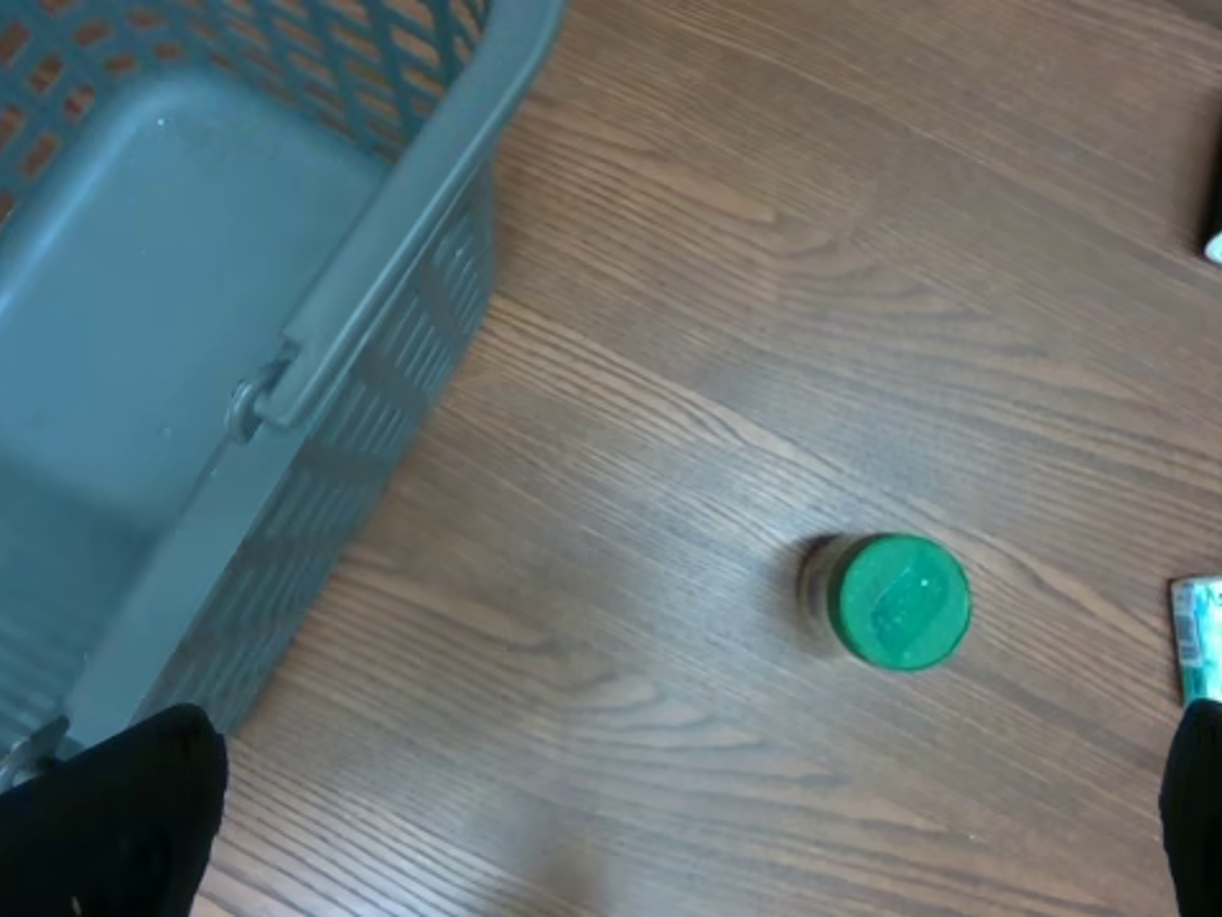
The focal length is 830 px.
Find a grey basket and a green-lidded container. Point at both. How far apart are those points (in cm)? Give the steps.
Grey basket: pixel (174, 215), depth: about 46.6 cm
Green-lidded container: pixel (882, 582), depth: about 39.4 cm
Offset in the image plane: about 43.0 cm
Depth offset = 46.6 - 39.4 = 7.2 cm
Distance = sqrt(offset in the image plane^2 + depth offset^2) = sqrt(43.0^2 + 7.2^2) = 43.6 cm
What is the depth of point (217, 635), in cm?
29.0
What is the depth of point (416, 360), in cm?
35.3
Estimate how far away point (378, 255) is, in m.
0.210
